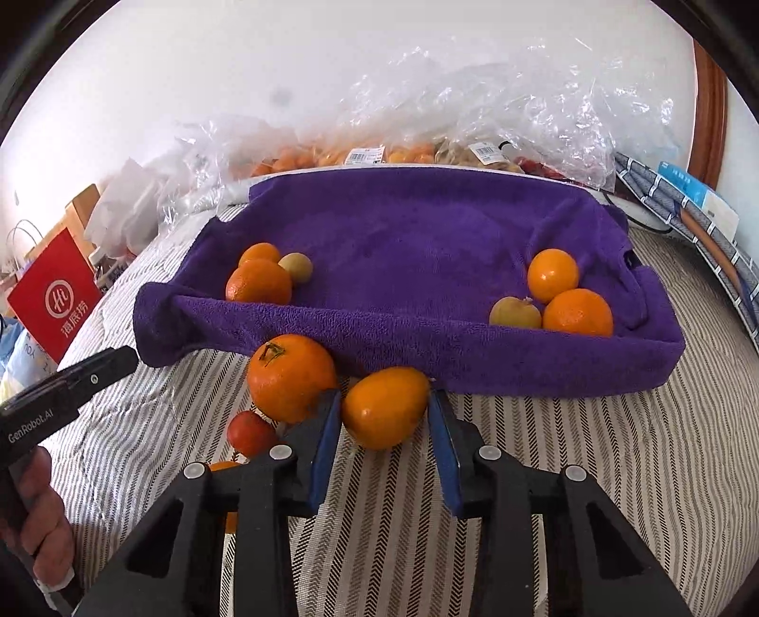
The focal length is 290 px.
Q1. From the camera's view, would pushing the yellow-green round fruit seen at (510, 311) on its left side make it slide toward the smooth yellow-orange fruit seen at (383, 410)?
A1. no

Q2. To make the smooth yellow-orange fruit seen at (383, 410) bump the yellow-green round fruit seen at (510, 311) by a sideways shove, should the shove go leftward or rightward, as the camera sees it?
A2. rightward

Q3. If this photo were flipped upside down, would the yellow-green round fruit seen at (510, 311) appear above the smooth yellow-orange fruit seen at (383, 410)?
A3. no

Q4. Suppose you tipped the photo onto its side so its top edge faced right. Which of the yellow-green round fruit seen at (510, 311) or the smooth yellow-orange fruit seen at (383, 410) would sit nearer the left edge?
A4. the smooth yellow-orange fruit

